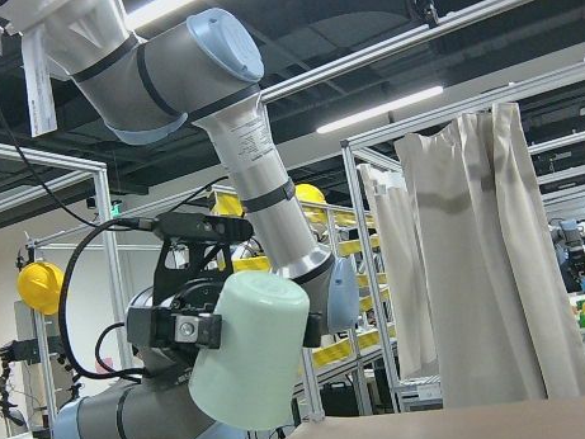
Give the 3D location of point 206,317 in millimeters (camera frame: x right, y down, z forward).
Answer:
(-59, 68, 401)

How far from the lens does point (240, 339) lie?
396mm

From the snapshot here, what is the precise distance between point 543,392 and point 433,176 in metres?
0.786

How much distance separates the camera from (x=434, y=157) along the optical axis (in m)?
2.054

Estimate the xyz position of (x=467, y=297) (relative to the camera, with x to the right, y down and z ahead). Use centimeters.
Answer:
(58.9, 26.3, 195.8)

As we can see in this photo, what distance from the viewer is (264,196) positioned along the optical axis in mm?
899

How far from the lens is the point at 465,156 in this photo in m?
1.946

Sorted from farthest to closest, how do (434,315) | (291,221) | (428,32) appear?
1. (434,315)
2. (428,32)
3. (291,221)

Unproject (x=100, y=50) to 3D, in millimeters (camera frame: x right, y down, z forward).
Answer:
(-267, -236, 831)

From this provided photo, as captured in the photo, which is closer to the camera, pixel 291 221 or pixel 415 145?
pixel 291 221

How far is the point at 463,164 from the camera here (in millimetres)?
1955

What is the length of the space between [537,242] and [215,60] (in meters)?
1.369

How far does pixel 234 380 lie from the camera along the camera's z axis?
39.7cm

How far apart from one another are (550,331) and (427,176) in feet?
2.148

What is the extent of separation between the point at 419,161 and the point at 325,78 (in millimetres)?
630

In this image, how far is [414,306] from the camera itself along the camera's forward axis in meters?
2.412

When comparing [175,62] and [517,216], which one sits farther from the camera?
[517,216]

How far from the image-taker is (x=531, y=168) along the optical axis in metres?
1.905

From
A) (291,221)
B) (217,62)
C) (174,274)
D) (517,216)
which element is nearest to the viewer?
(174,274)

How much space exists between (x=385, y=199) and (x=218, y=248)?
6.446ft

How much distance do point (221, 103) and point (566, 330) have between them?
4.604ft

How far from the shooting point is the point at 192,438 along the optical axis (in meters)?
0.594

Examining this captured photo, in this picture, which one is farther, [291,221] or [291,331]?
[291,221]
